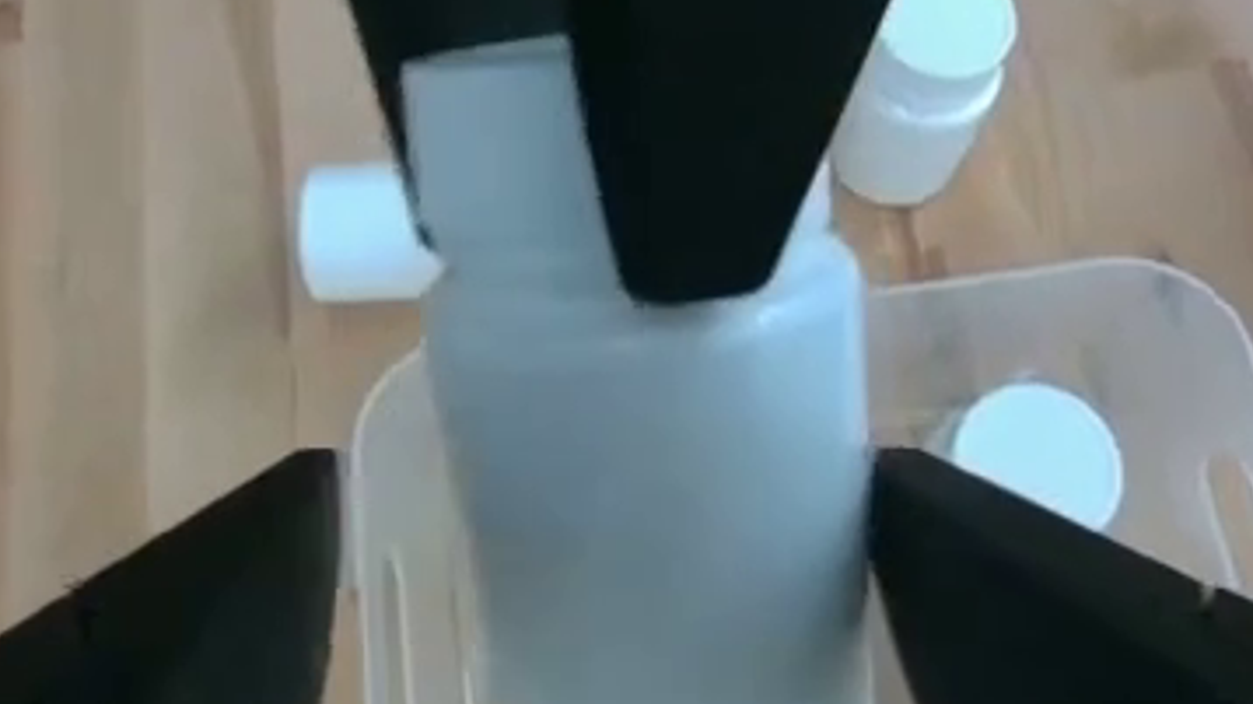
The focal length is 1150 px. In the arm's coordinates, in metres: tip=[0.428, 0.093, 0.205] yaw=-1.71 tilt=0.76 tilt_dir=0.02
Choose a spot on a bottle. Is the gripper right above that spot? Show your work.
Bottle: at (659, 457)
Where the gripper would land: (635, 509)
Offset right in the picture: about 0.004 m
Offset up in the picture: about -0.004 m
Picture right, in the arm's axes = (cos(yaw), sin(yaw)) = (cos(-1.71), sin(-1.71)) = (-0.139, -0.990)
Picture up, in the arm's axes = (-sin(yaw), cos(yaw)) = (0.990, -0.139)
Move = offset right * picture right + offset up * picture up = 0.004 * (-0.139, -0.990) + (-0.004) * (0.990, -0.139) = (-0.005, -0.003) m
Goal = tip + move = (0.428, 0.093) + (-0.005, -0.003) = (0.423, 0.090) m
Length of the move = sqrt((-0.005)^2 + (-0.003)^2) = 0.006 m
Lined up (within 0.02 m)? 0.006 < 0.02, so yes
